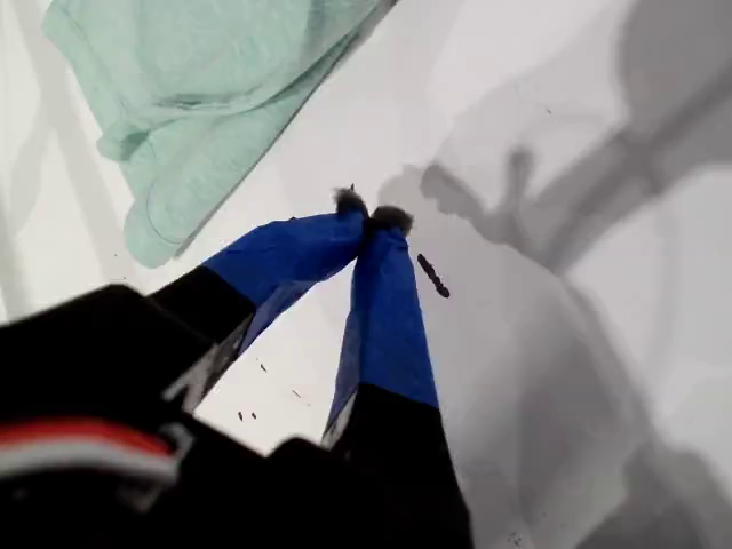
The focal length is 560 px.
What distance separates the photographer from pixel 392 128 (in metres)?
0.16

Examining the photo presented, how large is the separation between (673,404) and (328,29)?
0.13 metres

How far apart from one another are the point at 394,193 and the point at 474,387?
0.06m

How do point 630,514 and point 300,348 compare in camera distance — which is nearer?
point 630,514

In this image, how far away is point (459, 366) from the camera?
6.70 inches

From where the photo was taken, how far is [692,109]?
0.12 m

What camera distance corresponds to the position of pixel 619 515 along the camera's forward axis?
0.497ft

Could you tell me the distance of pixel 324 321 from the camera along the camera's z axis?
0.20 metres

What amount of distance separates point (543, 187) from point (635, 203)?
0.069 ft

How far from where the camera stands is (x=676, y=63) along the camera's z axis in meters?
0.12

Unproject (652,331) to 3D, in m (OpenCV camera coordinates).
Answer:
(0.069, 0.013, 0.134)

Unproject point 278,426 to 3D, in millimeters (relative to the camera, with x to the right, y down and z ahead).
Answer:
(-34, 62, 230)

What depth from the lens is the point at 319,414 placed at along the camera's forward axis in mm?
214

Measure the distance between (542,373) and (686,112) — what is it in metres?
0.07

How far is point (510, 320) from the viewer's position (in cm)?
15.6

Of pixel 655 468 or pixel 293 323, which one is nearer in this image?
pixel 655 468

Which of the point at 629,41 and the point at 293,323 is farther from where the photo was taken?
the point at 293,323

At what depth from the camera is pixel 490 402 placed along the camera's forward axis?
16.7 centimetres

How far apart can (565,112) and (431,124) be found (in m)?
0.04

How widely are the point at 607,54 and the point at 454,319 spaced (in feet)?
0.26

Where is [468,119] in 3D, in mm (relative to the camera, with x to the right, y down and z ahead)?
(28, -41, 148)
